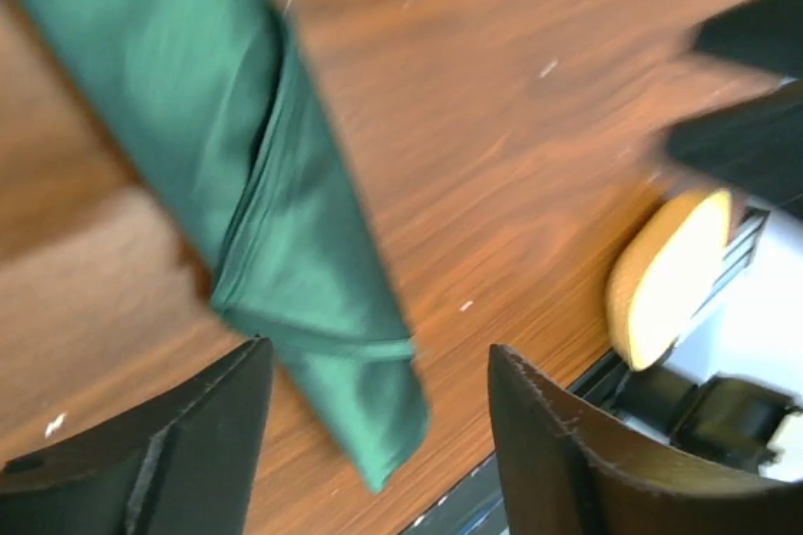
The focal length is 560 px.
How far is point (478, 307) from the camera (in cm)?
34.5
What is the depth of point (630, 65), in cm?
35.5
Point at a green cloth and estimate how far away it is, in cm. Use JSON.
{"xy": [146, 2], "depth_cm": 14.6}
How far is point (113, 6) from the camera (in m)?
0.143
